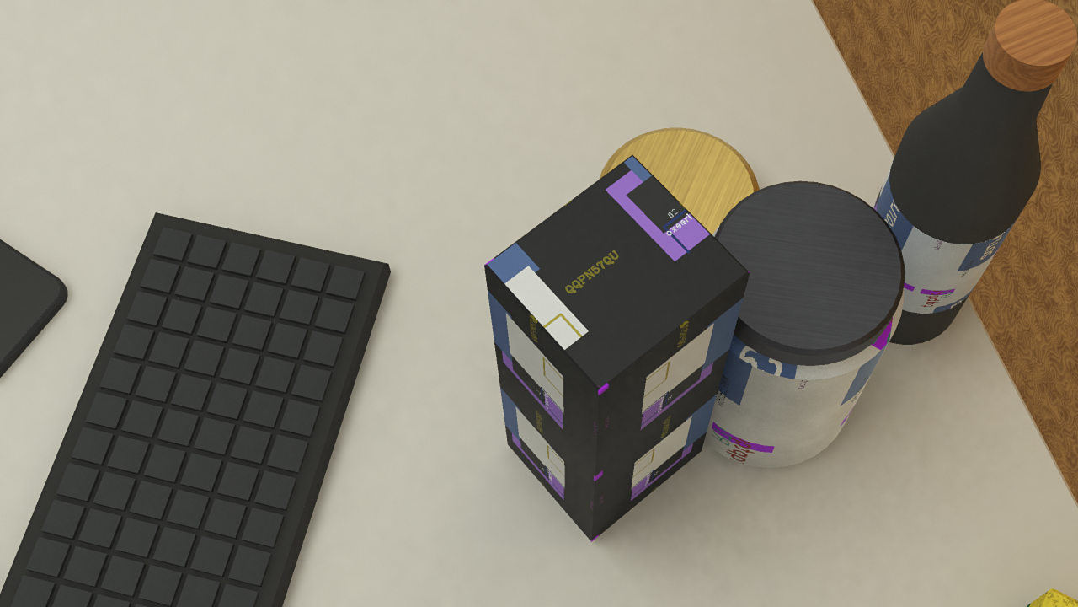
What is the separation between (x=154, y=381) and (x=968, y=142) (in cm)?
40.4

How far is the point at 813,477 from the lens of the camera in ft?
2.25

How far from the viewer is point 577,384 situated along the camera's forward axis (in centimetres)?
50.6

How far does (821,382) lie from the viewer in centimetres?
57.8

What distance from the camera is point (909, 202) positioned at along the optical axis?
23.85 inches

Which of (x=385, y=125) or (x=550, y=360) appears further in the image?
(x=385, y=125)

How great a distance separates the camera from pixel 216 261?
72.4 cm

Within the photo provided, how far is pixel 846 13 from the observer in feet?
3.46

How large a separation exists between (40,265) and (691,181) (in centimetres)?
34.9

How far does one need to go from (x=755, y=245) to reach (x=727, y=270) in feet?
0.25

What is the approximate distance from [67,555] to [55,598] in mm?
20

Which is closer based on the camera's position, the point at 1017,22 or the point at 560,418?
the point at 1017,22

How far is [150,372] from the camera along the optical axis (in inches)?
27.53

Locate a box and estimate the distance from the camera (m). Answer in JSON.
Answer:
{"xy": [612, 342], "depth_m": 0.494}

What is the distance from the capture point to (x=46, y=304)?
726 mm

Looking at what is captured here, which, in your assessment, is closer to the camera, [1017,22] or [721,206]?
[1017,22]

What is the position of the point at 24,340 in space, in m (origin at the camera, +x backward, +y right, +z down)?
(-0.719, -0.266, 0.019)

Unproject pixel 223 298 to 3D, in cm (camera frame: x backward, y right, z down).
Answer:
(-71.5, -16.2, -0.3)
